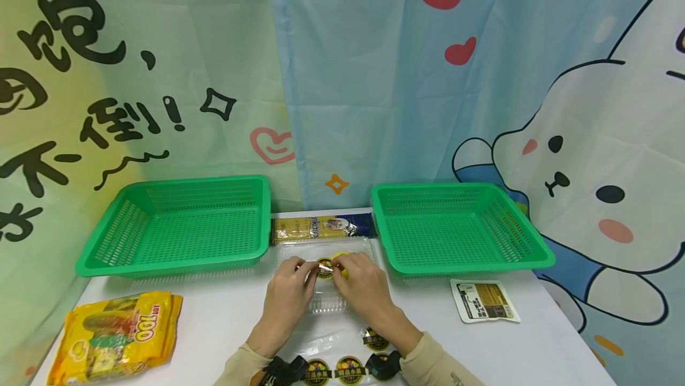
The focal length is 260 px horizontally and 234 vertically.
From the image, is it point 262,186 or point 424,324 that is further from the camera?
point 262,186

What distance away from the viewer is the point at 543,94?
495 mm

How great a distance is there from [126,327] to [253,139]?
45.0cm

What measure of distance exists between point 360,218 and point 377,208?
0.264 ft

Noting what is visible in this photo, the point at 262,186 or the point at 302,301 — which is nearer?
the point at 302,301

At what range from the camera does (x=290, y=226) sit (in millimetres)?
658

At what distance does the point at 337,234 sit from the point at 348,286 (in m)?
0.21

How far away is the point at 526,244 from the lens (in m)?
0.59

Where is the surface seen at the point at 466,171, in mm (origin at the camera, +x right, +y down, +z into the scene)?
(360, -67, 715)

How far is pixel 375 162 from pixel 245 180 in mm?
328

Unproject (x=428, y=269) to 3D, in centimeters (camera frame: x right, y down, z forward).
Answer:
(22.0, 19.7, 61.3)

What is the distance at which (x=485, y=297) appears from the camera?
55.8 cm

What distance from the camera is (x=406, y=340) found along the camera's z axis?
15.84 inches

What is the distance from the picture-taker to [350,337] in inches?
19.80

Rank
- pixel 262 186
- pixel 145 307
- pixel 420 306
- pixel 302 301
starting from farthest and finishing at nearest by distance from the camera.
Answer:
pixel 262 186 → pixel 420 306 → pixel 145 307 → pixel 302 301

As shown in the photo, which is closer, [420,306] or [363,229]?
[420,306]

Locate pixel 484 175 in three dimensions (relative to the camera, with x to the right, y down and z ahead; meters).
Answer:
(0.394, -0.052, 0.688)

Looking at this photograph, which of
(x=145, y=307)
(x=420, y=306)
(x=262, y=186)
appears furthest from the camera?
(x=262, y=186)

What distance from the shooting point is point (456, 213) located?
2.411 feet

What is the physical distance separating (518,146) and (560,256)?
0.29 metres

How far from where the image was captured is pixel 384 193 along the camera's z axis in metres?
0.67

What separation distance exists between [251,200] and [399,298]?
1.507 ft

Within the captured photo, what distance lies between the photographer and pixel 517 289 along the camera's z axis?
1.904 feet
